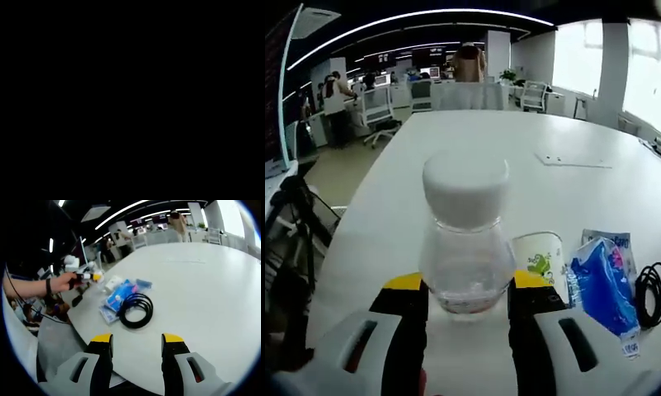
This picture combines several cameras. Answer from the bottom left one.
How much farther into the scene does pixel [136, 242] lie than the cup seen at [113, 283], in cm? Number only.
226.4
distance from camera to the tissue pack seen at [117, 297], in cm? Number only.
31.4
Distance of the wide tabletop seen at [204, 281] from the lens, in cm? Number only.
25.1
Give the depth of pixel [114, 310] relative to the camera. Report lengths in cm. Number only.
28.5
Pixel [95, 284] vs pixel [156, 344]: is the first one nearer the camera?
no
